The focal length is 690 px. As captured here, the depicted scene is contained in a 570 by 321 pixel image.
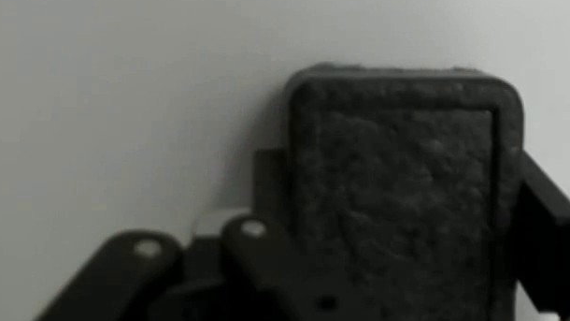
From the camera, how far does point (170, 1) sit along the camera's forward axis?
0.578 feet

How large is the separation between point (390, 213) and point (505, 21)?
65 mm

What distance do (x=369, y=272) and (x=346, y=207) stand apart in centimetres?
1.5

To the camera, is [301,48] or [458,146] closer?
[458,146]

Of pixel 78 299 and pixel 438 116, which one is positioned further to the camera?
pixel 438 116

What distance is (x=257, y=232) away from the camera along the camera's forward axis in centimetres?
12.3

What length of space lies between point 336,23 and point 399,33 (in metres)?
0.016

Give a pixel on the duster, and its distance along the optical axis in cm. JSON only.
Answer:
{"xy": [406, 189], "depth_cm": 14.9}

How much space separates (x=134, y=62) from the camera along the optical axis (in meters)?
0.180

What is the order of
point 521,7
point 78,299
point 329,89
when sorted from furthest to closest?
point 521,7, point 329,89, point 78,299

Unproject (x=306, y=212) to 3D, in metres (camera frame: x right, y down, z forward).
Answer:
(0.004, 0.011, 0.149)

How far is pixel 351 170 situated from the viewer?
0.148 metres

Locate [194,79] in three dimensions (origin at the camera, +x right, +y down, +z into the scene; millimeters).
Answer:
(-24, -22, 181)

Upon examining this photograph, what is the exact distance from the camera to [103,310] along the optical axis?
101 millimetres

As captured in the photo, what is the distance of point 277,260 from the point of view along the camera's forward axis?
0.112 m

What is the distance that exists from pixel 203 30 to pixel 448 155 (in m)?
0.072

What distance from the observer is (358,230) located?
0.491ft

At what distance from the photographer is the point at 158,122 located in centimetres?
18.3
